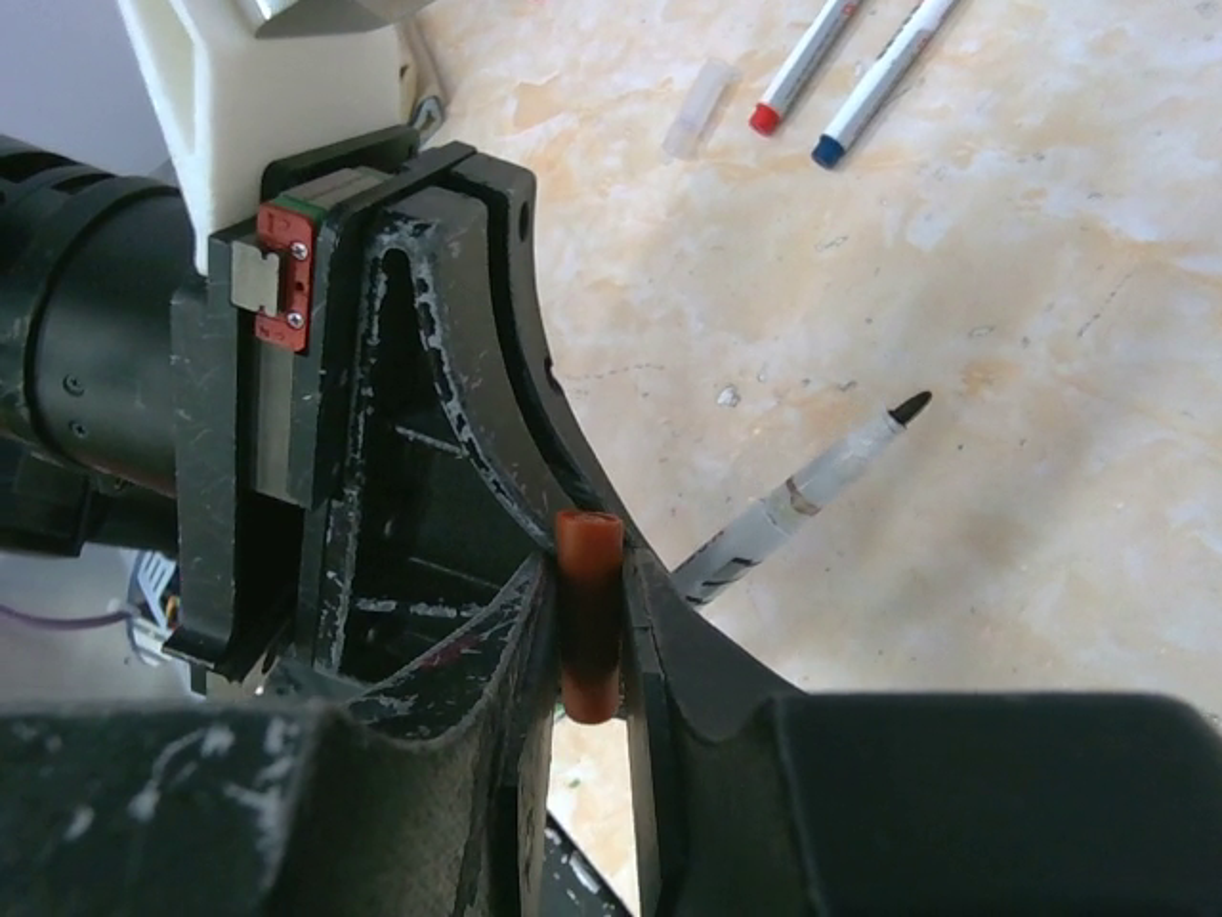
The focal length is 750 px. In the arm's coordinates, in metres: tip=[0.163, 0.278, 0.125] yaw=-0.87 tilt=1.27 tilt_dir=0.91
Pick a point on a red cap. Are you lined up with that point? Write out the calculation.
Red cap: pixel (766, 119)
Going straight down, the gripper lands at: (592, 566)
Error right in the picture ≈ 0.010 m
Error up in the picture ≈ 0.186 m
Picture right, in the arm's axes = (cos(yaw), sin(yaw)) = (cos(-0.87), sin(-0.87)) = (0.645, -0.764)
Picture up, in the arm's axes = (-sin(yaw), cos(yaw)) = (0.764, 0.645)
Move = error right * picture right + error up * picture up = 0.010 * (0.645, -0.764) + 0.186 * (0.764, 0.645) = (0.149, 0.112) m
Target = tip + move = (0.163, 0.278) + (0.149, 0.112) = (0.312, 0.390) m
Distance to move = sqrt(0.149^2 + 0.112^2) = 0.186 m
Lined up (within 0.02 m)? 0.186 >= 0.02, so no
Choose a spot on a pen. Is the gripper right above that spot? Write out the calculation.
Pen: pixel (770, 524)
Going straight down, the gripper lands at: (592, 566)
Error right in the picture ≈ 0.034 m
Error up in the picture ≈ 0.006 m
Picture right, in the arm's axes = (cos(yaw), sin(yaw)) = (cos(-0.87), sin(-0.87)) = (0.645, -0.764)
Picture up, in the arm's axes = (-sin(yaw), cos(yaw)) = (0.764, 0.645)
Move = error right * picture right + error up * picture up = 0.034 * (0.645, -0.764) + 0.006 * (0.764, 0.645) = (0.027, -0.022) m
Target = tip + move = (0.163, 0.278) + (0.027, -0.022) = (0.190, 0.256) m
Distance to move = sqrt(0.027^2 + (-0.022)^2) = 0.035 m
Lined up (within 0.02 m)? 0.035 >= 0.02, so no
